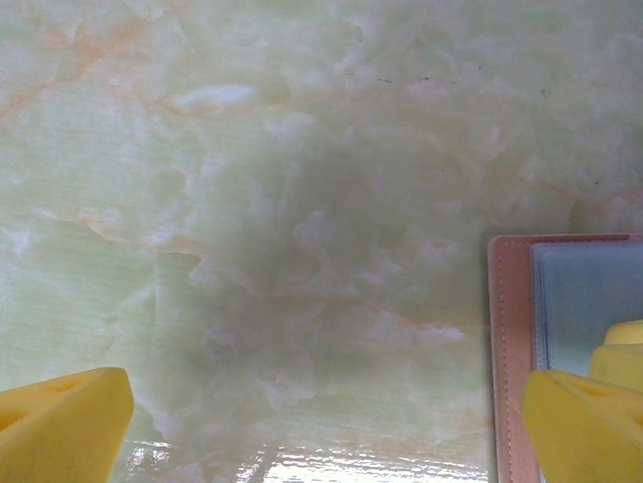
So how far away from us is the point at (50, 62) in this picture? Tell me briefly. -> Depth: 144 millimetres.
Work out how far the point at (252, 240) is from the camera's viewpoint. Tell me briefly. -> It's roughly 146 millimetres from the lens.
Would the point at (429, 349) be more than 110 millimetres from the camera in this shot? -> Yes
Depth to the point at (36, 37), please. Tell me briefly. -> I'd estimate 144 millimetres.
